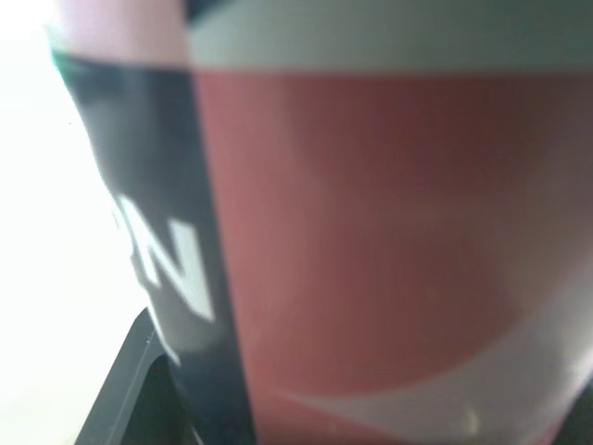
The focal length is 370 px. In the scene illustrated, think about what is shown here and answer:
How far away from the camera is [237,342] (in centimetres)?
6.2

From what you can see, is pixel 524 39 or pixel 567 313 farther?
pixel 567 313

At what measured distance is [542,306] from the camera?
6.3 centimetres

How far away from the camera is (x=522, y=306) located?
6.0 centimetres

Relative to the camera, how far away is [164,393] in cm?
6.7

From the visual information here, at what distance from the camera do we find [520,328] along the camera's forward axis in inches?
2.43

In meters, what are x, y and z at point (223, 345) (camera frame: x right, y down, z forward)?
(-0.013, 0.022, 0.063)

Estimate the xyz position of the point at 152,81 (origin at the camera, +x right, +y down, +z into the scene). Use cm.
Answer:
(-2.5, -2.4, 6.2)

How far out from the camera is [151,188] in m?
0.068

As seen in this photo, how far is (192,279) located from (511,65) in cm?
5.9

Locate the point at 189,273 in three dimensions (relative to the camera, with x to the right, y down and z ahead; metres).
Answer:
(-0.019, 0.009, 0.065)

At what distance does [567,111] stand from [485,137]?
0.013m

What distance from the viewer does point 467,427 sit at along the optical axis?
0.217ft

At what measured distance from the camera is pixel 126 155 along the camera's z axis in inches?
2.84

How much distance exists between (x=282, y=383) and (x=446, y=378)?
0.090ft

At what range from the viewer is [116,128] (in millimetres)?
74

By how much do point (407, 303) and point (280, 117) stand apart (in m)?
0.033

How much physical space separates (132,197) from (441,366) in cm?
6.5

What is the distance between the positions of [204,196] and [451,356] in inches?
1.90

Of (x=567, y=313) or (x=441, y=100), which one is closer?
(x=441, y=100)
